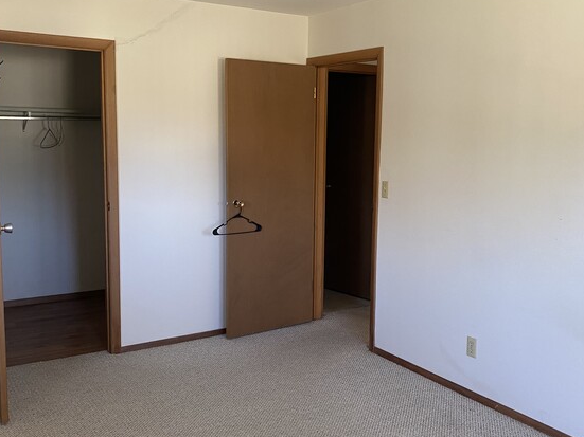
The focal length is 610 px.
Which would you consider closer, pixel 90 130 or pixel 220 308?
pixel 220 308

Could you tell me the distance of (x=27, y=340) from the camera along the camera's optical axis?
4.19 metres

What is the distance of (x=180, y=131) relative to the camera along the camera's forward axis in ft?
13.2

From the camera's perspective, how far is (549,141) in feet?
9.26

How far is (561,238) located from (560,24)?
3.23 feet

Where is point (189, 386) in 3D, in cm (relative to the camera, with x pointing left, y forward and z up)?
(58, 347, -96)

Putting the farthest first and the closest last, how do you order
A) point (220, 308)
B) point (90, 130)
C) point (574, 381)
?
1. point (90, 130)
2. point (220, 308)
3. point (574, 381)

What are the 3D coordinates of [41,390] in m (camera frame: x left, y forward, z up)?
(1.38, 3.38, -0.95)

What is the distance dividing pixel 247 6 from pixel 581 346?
9.69 ft

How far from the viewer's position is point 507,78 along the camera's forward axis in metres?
3.01

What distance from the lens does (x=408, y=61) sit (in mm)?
3575

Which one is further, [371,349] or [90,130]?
[90,130]

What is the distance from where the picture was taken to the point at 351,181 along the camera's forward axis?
5.32 metres

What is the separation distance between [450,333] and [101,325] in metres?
2.57

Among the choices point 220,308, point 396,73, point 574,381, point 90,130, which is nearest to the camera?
point 574,381

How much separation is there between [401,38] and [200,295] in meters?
2.18

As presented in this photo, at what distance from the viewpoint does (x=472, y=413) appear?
316 cm

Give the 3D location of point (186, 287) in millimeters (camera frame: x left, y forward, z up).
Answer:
(730, 4207, -475)

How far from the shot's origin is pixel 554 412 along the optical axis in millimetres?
2912

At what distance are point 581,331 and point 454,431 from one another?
0.77 m

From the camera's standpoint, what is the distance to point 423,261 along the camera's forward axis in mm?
3583

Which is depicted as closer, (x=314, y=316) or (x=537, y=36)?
(x=537, y=36)

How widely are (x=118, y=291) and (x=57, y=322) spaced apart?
961 mm
